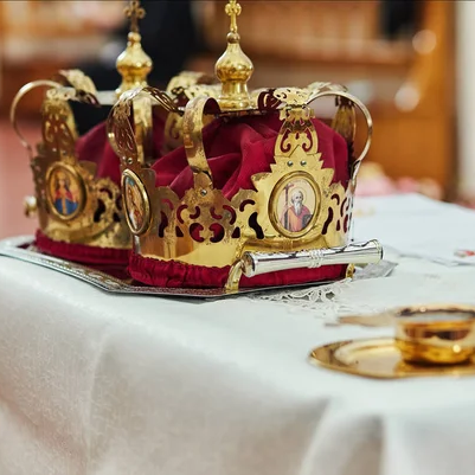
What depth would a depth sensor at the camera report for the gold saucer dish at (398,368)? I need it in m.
1.21 m.
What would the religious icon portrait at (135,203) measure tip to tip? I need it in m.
0.06 m.
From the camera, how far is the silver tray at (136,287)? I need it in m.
1.49 m.
